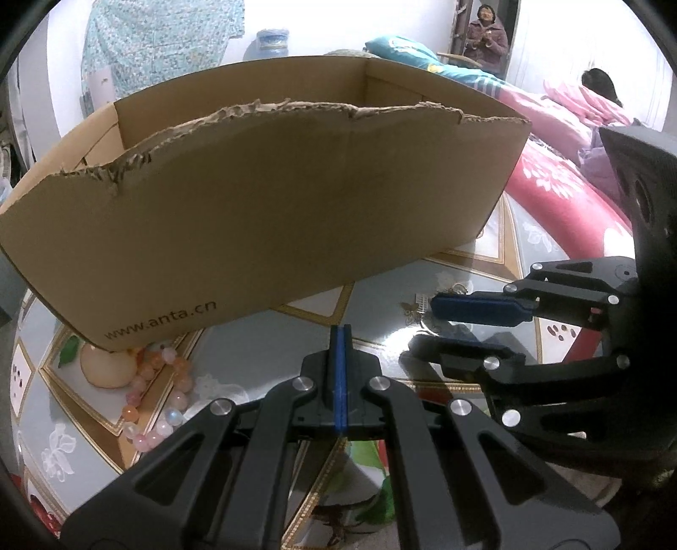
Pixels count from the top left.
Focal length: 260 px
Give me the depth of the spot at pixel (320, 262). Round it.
Approximately 0.13 m

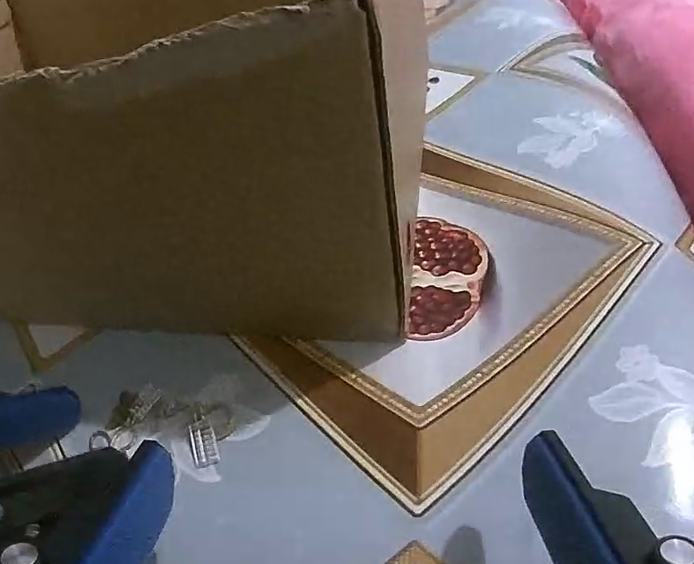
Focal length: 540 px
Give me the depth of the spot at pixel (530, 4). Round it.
Approximately 0.34 m

